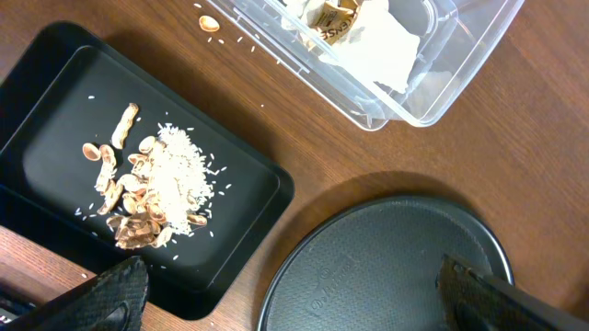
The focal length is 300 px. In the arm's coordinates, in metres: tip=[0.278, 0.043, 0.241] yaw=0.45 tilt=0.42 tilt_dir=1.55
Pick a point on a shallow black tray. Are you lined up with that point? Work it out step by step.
Shallow black tray: at (70, 69)
Where the gripper would land: (250, 176)
Error right in the picture ~ -0.178 m
Error up in the picture ~ 0.110 m
Picture right, in the arm's axes = (cos(yaw), sin(yaw)) = (cos(0.45), sin(0.45)) = (0.900, 0.435)
Picture up, in the arm's axes = (-sin(yaw), cos(yaw)) = (-0.435, 0.900)
Move = error right * picture right + error up * picture up = -0.178 * (0.900, 0.435) + 0.110 * (-0.435, 0.900) = (-0.208, 0.022) m
Target = tip + move = (0.278, 0.043) + (-0.208, 0.022) = (0.070, 0.065) m
Length of the move = sqrt((-0.208)**2 + 0.022**2) = 0.209 m
Lined up (within 0.02 m)? 0.209 >= 0.02, so no
